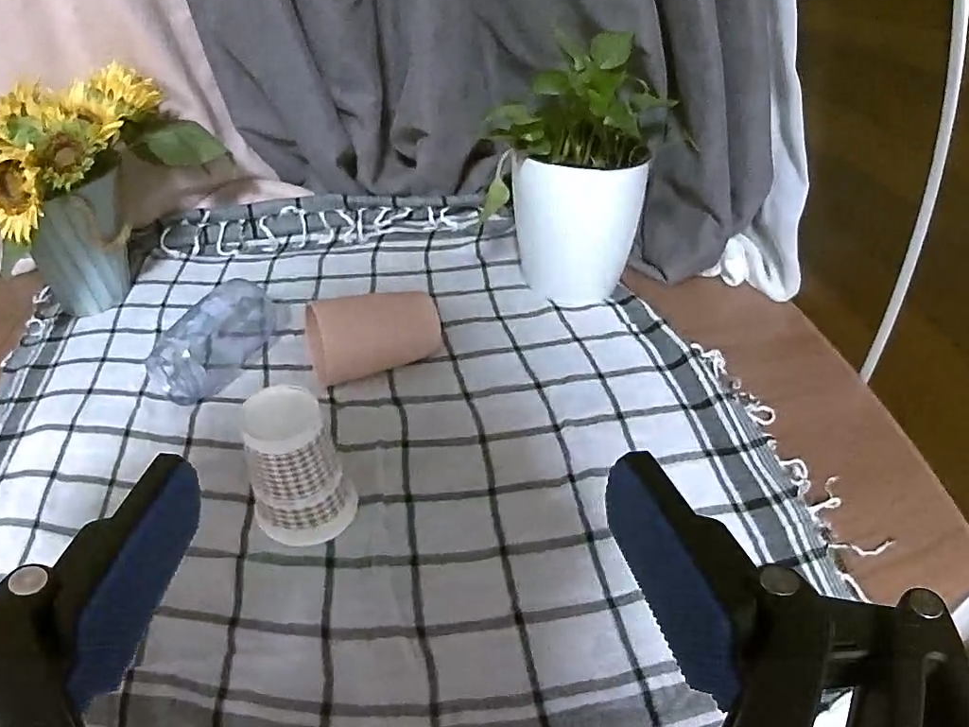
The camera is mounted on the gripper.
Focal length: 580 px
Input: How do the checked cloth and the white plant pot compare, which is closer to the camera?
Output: the checked cloth
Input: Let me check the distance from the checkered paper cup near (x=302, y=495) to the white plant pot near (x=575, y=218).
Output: 359 mm
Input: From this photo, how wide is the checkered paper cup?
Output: 57 mm
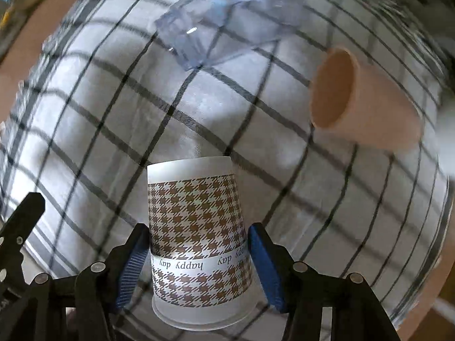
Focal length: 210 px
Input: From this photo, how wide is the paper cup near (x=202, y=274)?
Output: 55 mm
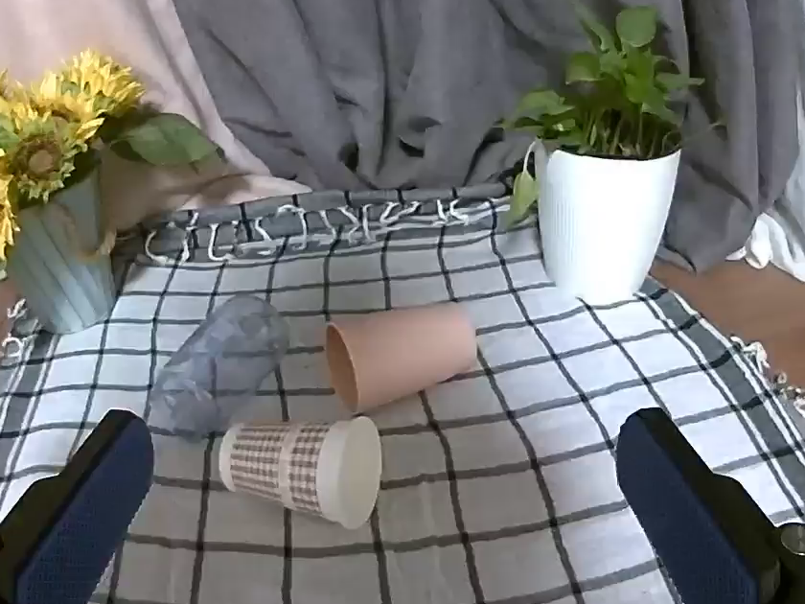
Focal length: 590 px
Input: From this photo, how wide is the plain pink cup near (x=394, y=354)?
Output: 66 mm
